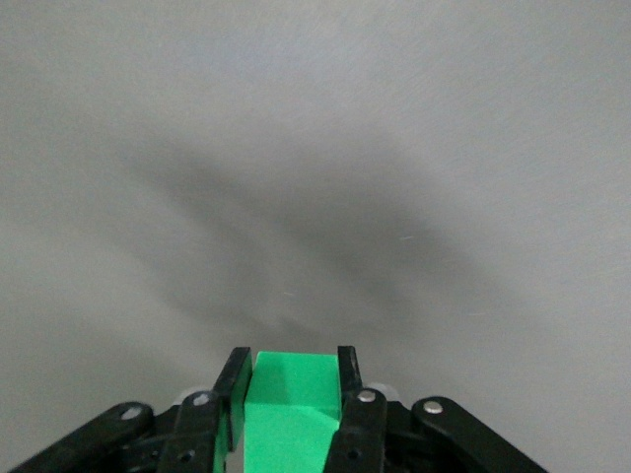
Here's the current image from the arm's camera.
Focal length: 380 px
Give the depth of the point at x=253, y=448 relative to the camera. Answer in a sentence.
The estimated depth of the point at x=253, y=448 from the camera is 0.136 metres.
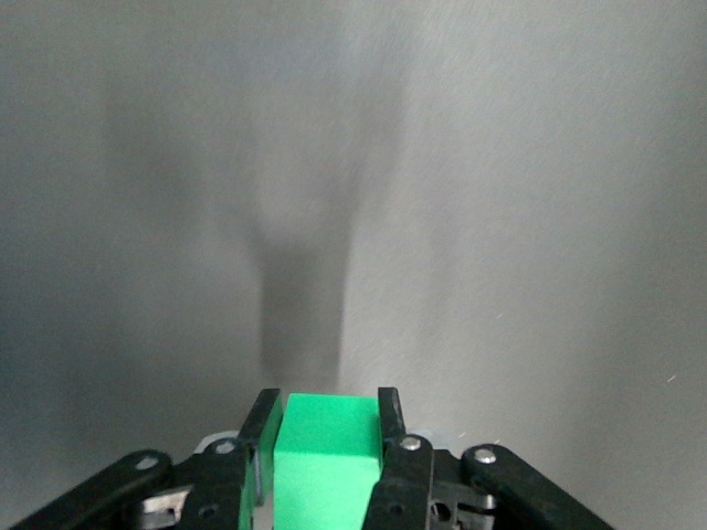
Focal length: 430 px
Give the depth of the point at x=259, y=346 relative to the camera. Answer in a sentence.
The estimated depth of the point at x=259, y=346 from the camera is 0.239 metres.
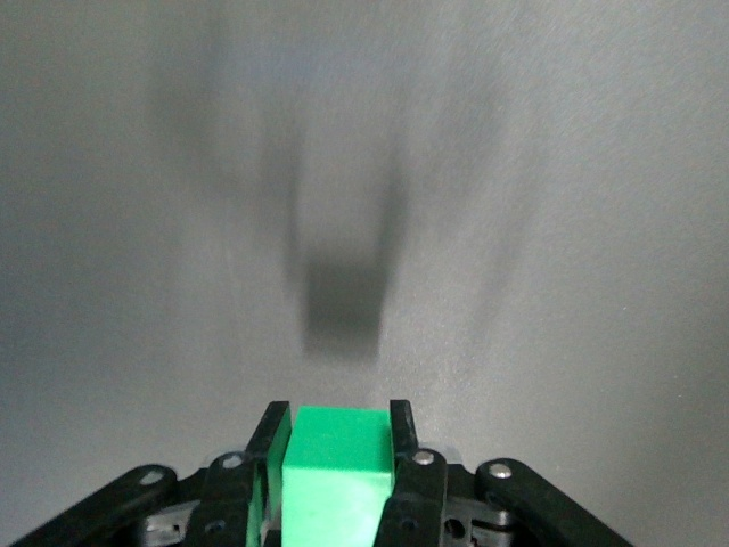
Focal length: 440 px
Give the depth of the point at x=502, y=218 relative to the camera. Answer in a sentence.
The estimated depth of the point at x=502, y=218 from the camera is 0.190 metres.
